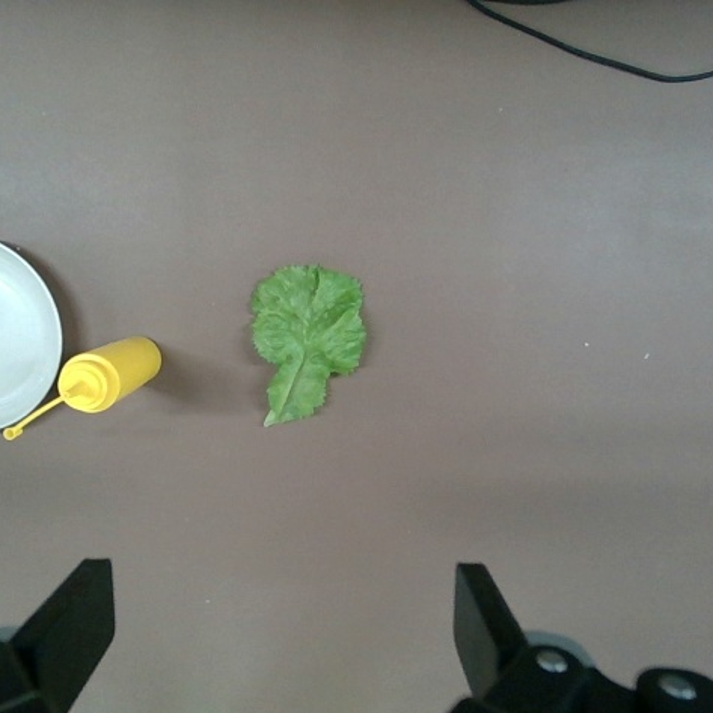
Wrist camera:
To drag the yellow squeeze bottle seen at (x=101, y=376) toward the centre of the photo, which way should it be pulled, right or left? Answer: Right
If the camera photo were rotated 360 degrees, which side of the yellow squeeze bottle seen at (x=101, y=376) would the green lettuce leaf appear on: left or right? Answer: Right
